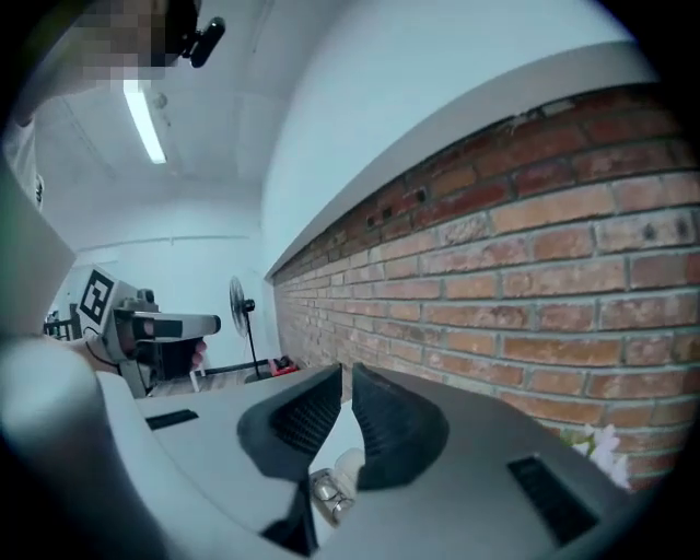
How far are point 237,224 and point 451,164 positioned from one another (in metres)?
2.809

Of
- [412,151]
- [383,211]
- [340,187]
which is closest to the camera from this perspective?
[412,151]

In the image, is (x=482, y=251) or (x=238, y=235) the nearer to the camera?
(x=482, y=251)

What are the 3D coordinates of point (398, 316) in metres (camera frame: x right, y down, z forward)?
(0.141, 0.095, 0.454)

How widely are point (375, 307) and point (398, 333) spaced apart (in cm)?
11.5

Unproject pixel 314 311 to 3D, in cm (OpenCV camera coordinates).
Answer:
(-21.4, 17.2, 100.3)

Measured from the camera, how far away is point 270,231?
1.479 metres

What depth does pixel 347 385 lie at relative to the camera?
0.718 metres

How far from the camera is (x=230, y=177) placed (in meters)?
2.088

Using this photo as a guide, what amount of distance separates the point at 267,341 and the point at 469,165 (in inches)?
111.69

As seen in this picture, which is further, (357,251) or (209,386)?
(209,386)

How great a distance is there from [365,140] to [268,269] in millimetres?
1684

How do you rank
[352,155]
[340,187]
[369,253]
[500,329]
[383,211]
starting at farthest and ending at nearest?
[369,253]
[383,211]
[340,187]
[352,155]
[500,329]

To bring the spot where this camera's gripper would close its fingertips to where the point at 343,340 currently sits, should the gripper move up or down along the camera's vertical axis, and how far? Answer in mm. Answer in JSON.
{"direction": "down", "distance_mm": 205}

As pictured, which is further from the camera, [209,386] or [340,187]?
[209,386]

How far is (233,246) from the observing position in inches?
85.62

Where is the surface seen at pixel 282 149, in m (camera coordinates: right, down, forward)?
(-0.543, -1.102, 1.085)

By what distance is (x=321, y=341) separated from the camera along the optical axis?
0.946m

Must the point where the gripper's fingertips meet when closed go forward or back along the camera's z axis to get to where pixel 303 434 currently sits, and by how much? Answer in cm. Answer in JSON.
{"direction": "back", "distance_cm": 4.4}

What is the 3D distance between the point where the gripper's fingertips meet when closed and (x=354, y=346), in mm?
580

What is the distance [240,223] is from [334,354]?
2508mm

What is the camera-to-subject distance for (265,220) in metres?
1.864

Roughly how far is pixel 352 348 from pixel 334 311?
203 millimetres

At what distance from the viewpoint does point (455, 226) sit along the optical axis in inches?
12.06

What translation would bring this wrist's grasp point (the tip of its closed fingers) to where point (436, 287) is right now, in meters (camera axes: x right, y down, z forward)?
(0.209, -0.044, 0.248)

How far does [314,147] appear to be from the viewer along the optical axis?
21.76 inches

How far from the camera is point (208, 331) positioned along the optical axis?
0.161 m
